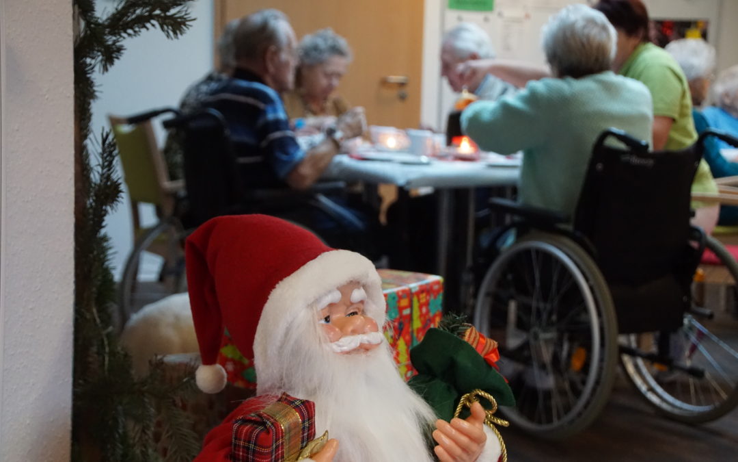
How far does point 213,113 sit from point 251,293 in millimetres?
1298

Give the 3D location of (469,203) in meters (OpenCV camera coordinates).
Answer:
(0.33, -0.09, 2.58)

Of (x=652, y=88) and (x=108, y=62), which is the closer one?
(x=108, y=62)

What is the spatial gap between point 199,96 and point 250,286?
1.67 meters

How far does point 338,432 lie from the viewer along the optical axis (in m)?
0.88

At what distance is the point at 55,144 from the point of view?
956 millimetres

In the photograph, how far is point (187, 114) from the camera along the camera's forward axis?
2.18 m

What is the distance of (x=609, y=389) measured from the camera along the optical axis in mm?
1793

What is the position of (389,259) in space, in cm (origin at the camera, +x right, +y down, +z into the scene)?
(7, 9, 256)

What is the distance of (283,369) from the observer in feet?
2.93

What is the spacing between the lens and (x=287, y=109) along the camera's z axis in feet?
12.0

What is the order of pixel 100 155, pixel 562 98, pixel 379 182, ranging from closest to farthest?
pixel 100 155 < pixel 562 98 < pixel 379 182

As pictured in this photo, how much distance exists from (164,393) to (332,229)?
129 cm

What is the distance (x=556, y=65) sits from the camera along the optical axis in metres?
2.07

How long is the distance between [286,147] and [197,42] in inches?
81.2

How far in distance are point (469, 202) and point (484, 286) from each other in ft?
1.65

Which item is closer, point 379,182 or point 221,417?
point 221,417

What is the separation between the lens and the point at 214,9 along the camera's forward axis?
4176 mm

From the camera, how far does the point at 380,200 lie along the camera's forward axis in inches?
126

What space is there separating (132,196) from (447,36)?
1.45 m

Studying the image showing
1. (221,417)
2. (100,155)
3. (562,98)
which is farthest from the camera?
(562,98)

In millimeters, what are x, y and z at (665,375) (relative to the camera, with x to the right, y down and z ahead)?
(943, 458, 2477)

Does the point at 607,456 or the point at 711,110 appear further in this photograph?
the point at 711,110
